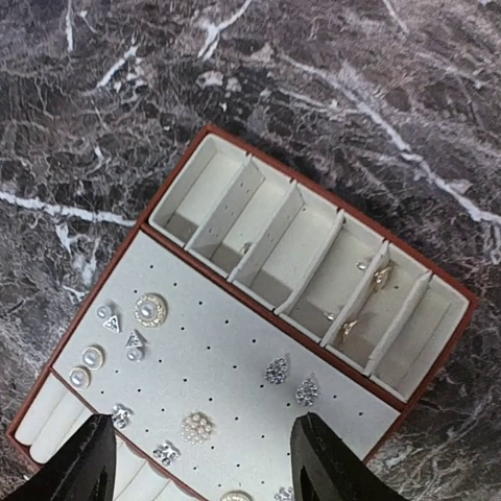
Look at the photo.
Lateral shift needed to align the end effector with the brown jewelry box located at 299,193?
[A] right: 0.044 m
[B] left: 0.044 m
A
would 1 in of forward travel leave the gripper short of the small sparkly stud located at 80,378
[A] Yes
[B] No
A
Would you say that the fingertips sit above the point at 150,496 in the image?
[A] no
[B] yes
B
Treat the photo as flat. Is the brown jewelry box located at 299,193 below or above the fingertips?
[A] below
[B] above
B
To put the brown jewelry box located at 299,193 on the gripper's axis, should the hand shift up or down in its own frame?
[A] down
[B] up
B
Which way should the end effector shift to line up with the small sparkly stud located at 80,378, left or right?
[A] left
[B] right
A
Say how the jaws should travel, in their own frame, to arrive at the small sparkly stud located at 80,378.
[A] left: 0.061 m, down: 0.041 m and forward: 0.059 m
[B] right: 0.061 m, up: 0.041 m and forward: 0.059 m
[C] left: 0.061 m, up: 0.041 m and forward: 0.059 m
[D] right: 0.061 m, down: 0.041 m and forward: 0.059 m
A
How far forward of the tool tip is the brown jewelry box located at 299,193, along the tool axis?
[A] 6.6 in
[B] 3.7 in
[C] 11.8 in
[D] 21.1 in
B
